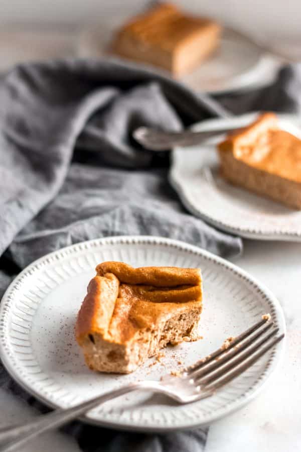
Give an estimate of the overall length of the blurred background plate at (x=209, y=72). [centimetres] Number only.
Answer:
18.2
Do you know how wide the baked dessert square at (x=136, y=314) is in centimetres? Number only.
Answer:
7.4
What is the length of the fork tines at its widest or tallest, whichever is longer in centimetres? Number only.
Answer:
5.2
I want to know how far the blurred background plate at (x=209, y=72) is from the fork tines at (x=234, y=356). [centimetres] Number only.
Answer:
41.1
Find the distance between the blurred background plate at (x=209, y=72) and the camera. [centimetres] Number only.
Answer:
85.7
